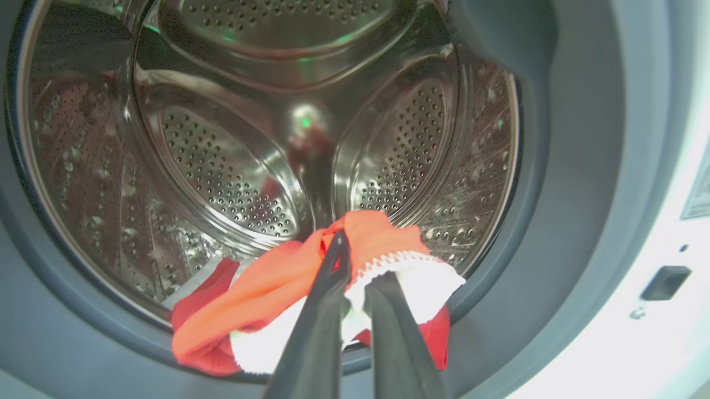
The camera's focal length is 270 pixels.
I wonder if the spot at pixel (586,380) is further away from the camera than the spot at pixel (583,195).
Yes

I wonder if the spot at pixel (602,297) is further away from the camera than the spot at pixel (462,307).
No

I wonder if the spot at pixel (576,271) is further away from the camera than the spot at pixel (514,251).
No

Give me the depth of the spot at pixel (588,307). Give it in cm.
11.3 centimetres

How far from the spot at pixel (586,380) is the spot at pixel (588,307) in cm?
6.6 centimetres

